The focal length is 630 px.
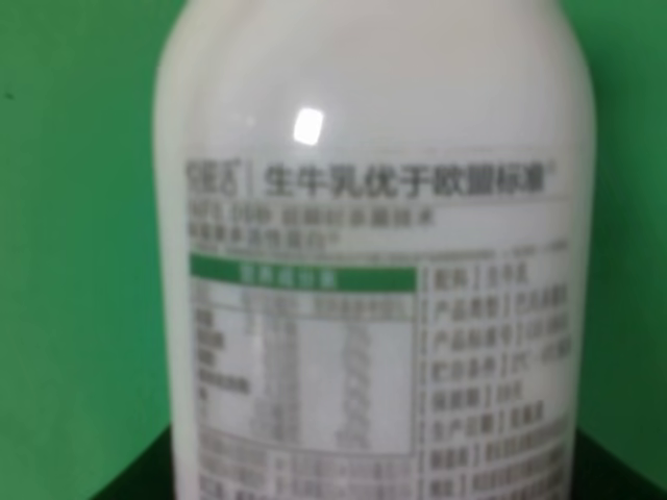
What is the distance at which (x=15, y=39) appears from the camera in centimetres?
19.2

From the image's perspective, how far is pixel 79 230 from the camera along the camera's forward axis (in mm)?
201

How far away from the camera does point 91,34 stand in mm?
192

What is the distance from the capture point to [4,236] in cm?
20.2

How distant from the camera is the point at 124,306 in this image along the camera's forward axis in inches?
8.06

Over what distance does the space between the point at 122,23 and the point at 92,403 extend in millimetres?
120

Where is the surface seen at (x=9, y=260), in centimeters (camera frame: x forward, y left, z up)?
(20.3, 10.3, -0.3)

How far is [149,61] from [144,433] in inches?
4.69

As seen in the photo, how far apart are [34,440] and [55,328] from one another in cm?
3.9

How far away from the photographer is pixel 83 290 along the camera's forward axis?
0.204 metres

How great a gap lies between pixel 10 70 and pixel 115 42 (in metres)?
0.033

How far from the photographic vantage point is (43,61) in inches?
7.60

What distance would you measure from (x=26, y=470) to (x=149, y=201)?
99 mm

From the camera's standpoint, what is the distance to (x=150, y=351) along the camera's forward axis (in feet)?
0.680

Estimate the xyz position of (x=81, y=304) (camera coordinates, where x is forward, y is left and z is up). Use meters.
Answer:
(0.204, 0.081, -0.017)

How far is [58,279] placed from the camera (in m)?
0.203

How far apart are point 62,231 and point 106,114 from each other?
0.130 ft

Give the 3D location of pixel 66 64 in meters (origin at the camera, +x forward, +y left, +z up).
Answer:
(0.193, 0.081, 0.056)
